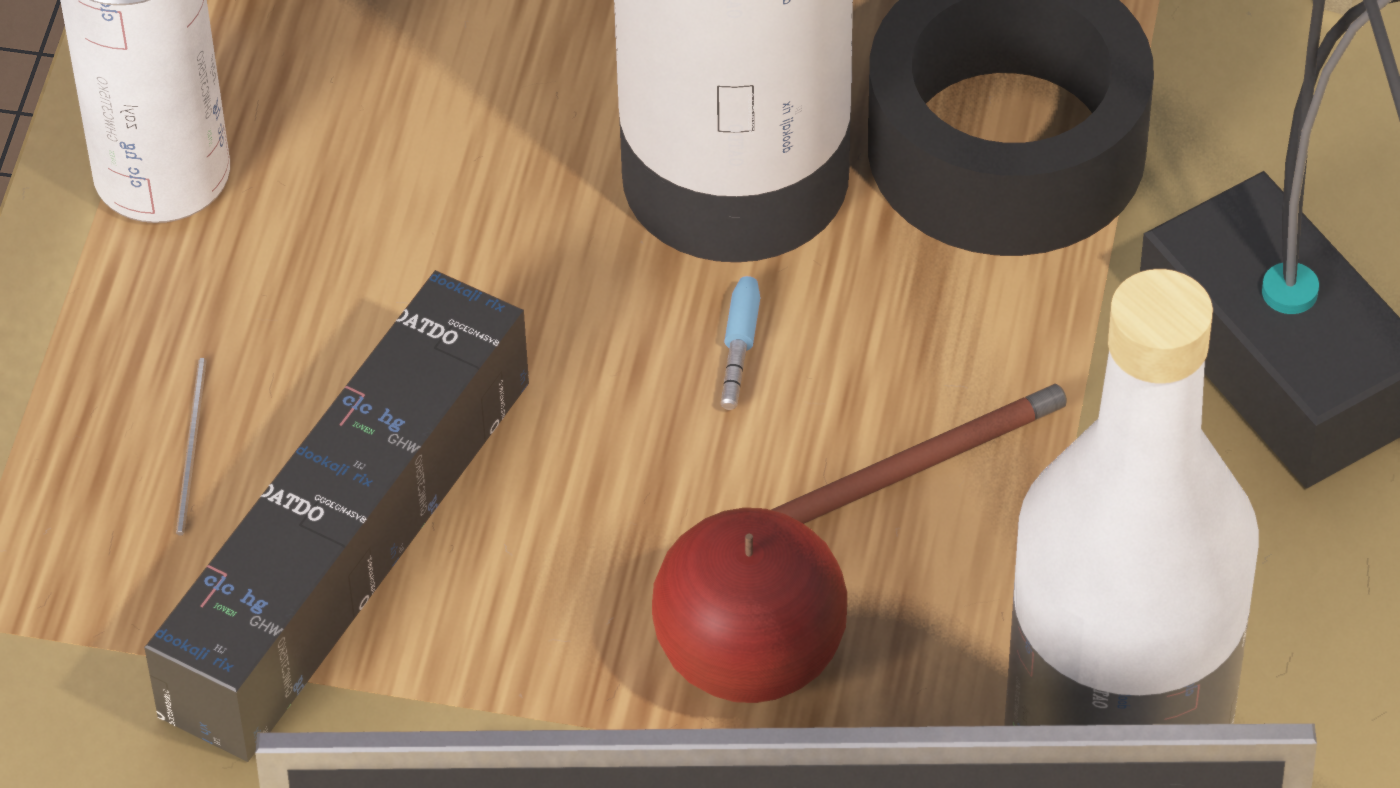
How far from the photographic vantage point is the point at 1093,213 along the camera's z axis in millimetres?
1796

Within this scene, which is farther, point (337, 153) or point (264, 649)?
point (337, 153)

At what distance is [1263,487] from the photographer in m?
1.735

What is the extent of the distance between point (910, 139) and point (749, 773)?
0.404 meters

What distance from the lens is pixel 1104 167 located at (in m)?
1.778

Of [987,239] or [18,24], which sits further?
[18,24]

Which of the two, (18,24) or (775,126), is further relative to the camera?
(18,24)

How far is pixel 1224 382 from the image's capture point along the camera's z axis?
5.749 feet

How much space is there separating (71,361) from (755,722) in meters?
0.304

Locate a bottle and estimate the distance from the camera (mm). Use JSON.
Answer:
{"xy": [1136, 541], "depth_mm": 1457}

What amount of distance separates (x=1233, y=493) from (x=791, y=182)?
341mm

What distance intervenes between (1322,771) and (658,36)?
35.5 cm

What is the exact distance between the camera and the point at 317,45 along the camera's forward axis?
1870 millimetres

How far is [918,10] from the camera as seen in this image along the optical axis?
5.948 ft

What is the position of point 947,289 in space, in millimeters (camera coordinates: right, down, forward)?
(94, -40, 1792)

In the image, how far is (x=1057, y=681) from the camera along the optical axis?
4.963 feet

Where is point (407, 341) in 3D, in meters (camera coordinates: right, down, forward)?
(-0.107, -0.019, 1.722)

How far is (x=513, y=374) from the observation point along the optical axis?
1.748m
